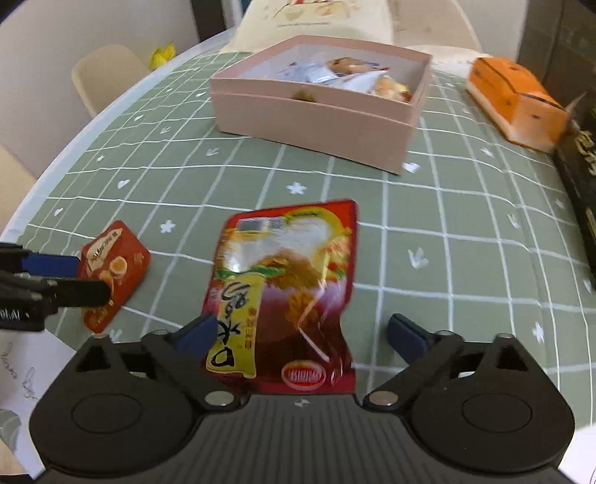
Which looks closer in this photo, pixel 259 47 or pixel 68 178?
pixel 68 178

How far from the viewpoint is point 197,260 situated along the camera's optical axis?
188mm

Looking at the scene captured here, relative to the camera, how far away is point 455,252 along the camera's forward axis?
176mm

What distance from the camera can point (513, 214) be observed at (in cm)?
19.1

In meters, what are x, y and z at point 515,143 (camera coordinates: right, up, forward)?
(0.275, 0.140, 0.256)

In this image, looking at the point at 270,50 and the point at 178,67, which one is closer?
the point at 270,50

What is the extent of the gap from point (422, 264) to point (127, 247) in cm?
20.6

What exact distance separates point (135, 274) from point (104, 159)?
0.24 m

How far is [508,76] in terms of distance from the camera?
0.23 m

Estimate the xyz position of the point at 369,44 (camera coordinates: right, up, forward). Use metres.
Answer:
(0.091, 0.277, 0.283)

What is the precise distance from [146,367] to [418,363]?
0.274ft

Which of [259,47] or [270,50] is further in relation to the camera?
[259,47]

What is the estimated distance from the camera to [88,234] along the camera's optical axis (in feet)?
0.70

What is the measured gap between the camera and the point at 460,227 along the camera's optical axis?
0.19 meters

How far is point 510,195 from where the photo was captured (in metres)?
0.20

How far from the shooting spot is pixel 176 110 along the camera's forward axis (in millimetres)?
337

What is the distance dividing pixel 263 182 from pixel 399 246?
121mm

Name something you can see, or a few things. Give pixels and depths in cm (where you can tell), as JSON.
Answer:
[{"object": "orange carton", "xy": [518, 101]}, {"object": "pink box", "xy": [317, 112], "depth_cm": 20.8}, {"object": "snack pouch", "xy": [283, 287]}, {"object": "quail-egg packet", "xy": [112, 272], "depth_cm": 16.1}]
